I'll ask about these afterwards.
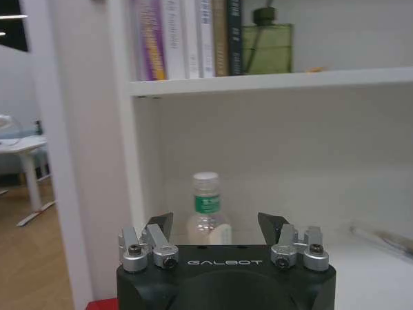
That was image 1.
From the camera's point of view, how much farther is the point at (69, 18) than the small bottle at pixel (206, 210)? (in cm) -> 15.0cm
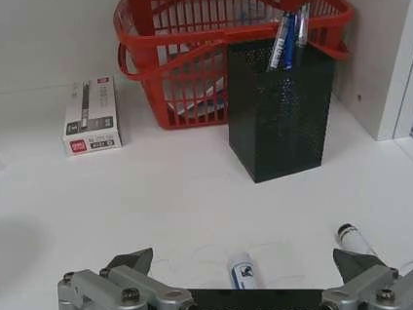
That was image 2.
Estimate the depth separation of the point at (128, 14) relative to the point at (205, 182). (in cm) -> 10.1cm
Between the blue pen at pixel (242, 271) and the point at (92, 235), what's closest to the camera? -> the blue pen at pixel (242, 271)
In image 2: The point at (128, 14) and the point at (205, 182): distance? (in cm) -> 23.6cm
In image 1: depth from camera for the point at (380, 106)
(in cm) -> 61.5cm
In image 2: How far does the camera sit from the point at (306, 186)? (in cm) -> 34.7cm
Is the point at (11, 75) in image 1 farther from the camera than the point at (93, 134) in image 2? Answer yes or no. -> yes
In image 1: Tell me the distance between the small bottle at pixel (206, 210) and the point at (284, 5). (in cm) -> 45.1cm
